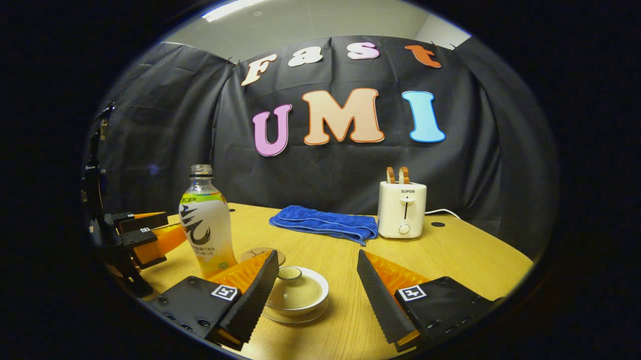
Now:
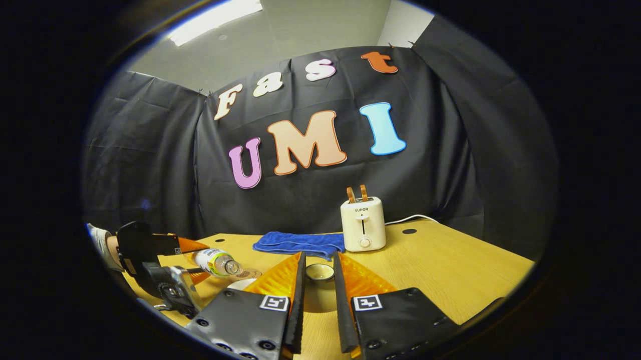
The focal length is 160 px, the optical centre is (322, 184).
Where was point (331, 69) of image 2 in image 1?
[375, 52]
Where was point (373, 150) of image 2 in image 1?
[412, 135]
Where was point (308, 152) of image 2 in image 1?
[344, 125]
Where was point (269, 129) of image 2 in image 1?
[304, 96]
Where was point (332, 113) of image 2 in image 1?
[374, 91]
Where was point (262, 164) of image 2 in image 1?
[289, 132]
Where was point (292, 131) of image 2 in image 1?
[329, 102]
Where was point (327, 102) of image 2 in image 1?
[369, 80]
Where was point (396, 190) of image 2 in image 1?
[429, 180]
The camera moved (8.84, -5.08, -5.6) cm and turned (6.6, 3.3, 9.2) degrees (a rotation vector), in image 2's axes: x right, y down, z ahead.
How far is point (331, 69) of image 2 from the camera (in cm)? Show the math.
Match in image 1: (375, 52)
Lens distortion: too large to triangulate
Depth ≈ 85.3 cm
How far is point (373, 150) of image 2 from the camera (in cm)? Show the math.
Match in image 1: (412, 135)
Lens distortion: too large to triangulate
Depth ≈ 70.3 cm
